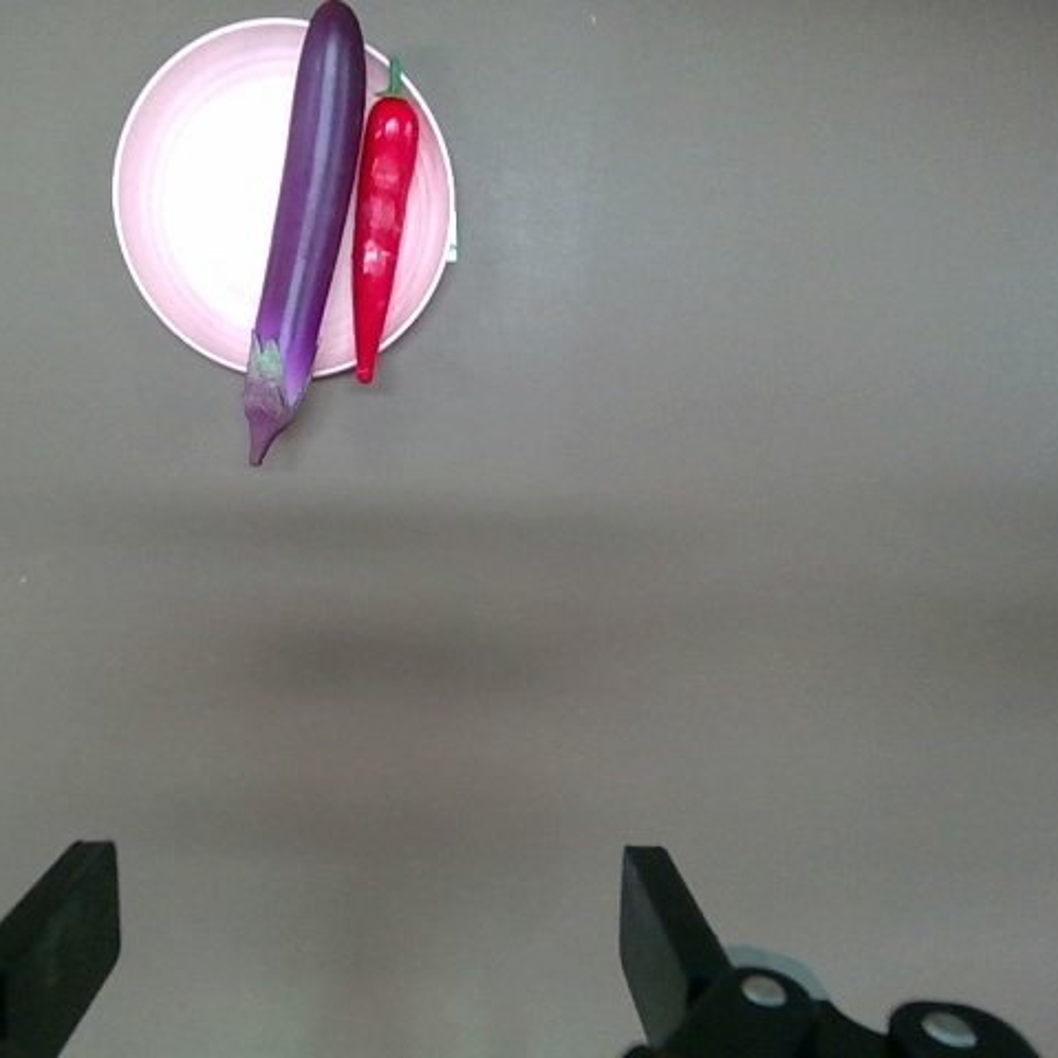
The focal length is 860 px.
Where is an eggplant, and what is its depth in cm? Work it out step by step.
Position in the image: (300, 208)
Edge pixels: (274, 228), (339, 239)
Size in pixels = sqrt((339 - 274)**2 + (239 - 228)**2) = 66 px
Actual size ~ 3.6 cm
Distance from the camera = focal length * actual size / size in pixels = 860 * 3.6 / 66 = 46.9 cm
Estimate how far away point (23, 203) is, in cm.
51.5
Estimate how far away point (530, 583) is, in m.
0.57
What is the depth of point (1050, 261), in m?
0.53
